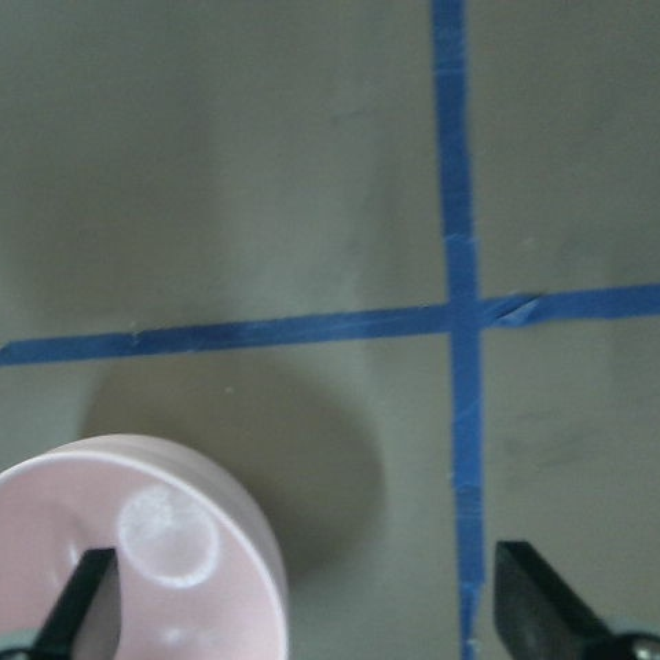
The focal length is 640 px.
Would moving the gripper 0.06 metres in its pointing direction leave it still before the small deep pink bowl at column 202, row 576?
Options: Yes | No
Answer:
Yes
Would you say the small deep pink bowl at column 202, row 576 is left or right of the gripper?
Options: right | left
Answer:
left
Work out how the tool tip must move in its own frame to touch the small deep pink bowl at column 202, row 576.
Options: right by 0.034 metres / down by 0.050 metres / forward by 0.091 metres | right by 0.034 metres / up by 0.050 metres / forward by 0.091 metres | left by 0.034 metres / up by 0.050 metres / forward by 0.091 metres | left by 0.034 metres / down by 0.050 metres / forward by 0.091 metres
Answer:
left by 0.034 metres / down by 0.050 metres / forward by 0.091 metres
